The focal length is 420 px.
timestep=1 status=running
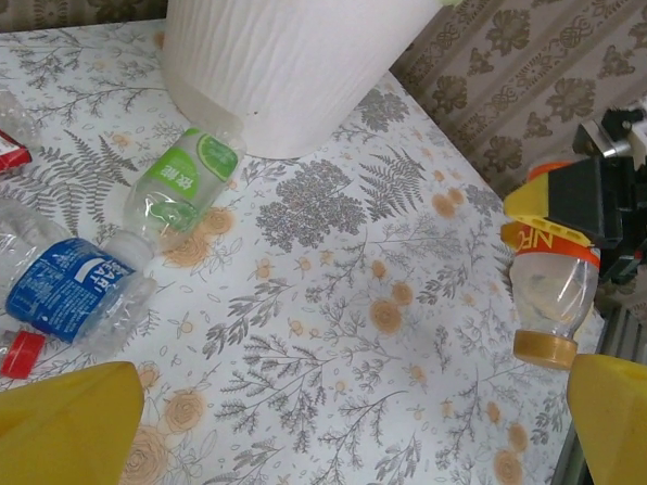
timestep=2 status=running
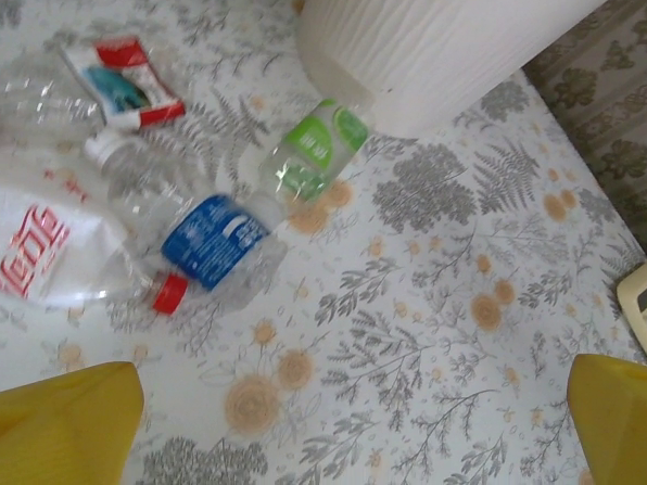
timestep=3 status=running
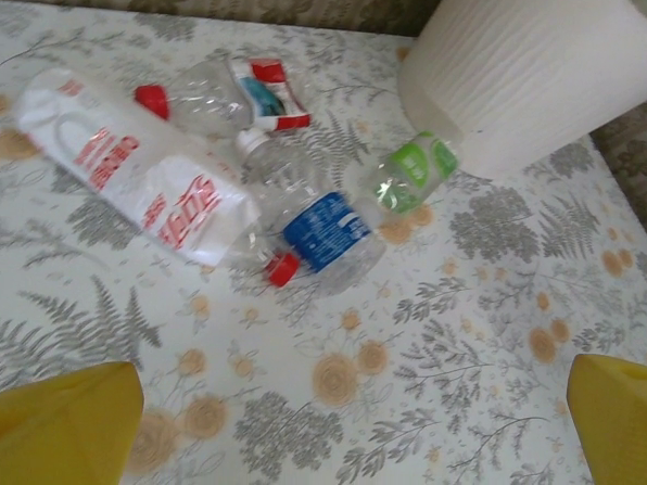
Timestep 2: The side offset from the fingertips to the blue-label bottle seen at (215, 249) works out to 90 mm left.
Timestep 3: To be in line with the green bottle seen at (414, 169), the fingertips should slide 66 mm right.
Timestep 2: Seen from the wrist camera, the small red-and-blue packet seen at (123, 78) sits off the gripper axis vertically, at 31 mm up.
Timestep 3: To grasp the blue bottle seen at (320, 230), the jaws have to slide left.
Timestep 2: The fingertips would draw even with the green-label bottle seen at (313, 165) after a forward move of 271 mm.
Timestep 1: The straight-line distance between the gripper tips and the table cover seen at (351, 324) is 346 mm.
